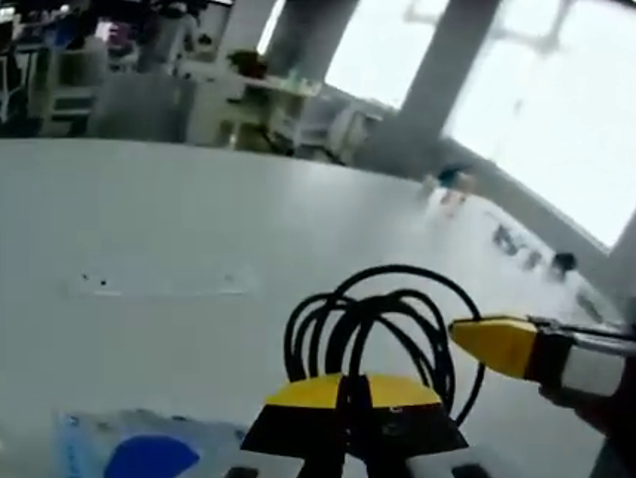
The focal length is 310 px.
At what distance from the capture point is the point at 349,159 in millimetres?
2895

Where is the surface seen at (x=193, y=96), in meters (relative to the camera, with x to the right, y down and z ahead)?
(-0.493, -0.544, 1.062)

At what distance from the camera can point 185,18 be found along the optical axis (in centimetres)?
181.7

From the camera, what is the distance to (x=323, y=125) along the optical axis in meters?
2.909

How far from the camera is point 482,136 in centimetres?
219.0

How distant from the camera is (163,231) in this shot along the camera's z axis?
0.511 m

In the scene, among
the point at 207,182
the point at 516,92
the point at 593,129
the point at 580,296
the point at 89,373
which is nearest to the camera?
the point at 89,373

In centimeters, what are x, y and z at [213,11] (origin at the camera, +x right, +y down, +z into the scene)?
(-198.9, -408.6, 436.7)

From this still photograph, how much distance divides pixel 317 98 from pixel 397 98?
0.880m

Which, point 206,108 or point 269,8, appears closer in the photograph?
point 206,108

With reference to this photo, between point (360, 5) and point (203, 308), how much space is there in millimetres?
4599

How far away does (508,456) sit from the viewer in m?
0.309

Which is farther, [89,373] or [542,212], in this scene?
[542,212]

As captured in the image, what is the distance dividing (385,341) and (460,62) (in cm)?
277.5

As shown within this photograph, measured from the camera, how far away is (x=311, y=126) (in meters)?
2.861

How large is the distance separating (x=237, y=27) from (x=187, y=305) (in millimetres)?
5539

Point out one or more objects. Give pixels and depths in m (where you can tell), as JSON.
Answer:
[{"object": "thin pale strip", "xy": [159, 280], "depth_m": 0.417}, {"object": "coiled black cable", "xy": [377, 324]}, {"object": "blue-printed clear packet", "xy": [129, 463]}, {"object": "white table", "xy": [122, 194], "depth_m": 0.556}]

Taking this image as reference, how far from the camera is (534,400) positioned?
1.359 ft
